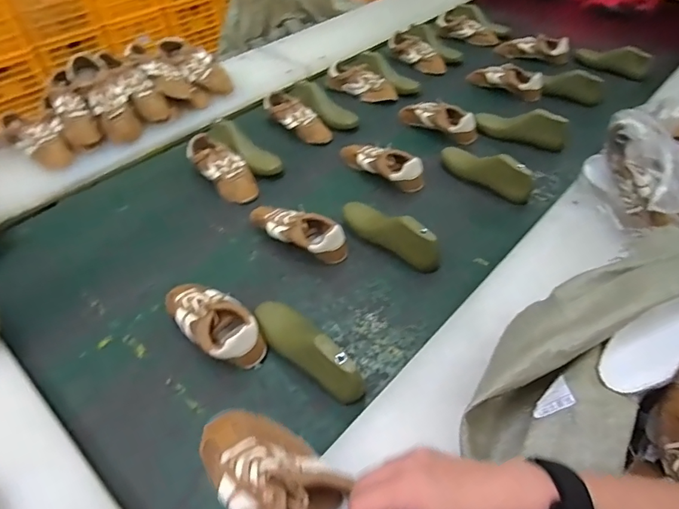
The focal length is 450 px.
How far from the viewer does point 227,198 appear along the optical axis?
102.7cm

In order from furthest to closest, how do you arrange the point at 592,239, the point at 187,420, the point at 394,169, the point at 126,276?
the point at 394,169 → the point at 126,276 → the point at 592,239 → the point at 187,420

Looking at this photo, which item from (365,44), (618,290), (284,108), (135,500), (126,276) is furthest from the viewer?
(365,44)

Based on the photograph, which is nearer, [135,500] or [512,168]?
[135,500]

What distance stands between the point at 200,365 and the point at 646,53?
151.4cm

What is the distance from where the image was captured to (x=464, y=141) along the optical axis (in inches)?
45.67

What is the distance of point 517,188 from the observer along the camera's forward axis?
3.286ft

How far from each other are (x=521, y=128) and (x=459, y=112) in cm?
16.7

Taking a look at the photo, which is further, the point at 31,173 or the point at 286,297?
the point at 31,173

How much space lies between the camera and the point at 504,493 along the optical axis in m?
0.32

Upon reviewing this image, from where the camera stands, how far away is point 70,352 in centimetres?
78.7

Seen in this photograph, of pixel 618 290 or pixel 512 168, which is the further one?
pixel 512 168

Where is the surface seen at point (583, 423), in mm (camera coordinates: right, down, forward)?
(275, 190, 497)

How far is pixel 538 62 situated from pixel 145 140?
1257 millimetres

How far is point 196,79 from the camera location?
1249 millimetres

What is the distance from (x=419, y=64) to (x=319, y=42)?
13.49 inches

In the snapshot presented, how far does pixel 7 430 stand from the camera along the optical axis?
0.65 meters

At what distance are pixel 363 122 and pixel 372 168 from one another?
35.7 centimetres

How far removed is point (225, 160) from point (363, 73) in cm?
56.2

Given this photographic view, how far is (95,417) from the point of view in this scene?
70.0 centimetres

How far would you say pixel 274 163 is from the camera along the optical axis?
1063mm

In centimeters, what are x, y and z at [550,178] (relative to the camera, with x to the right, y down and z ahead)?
(50.5, -18.0, 107.2)

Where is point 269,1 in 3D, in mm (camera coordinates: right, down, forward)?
(-308, -1126, 2065)
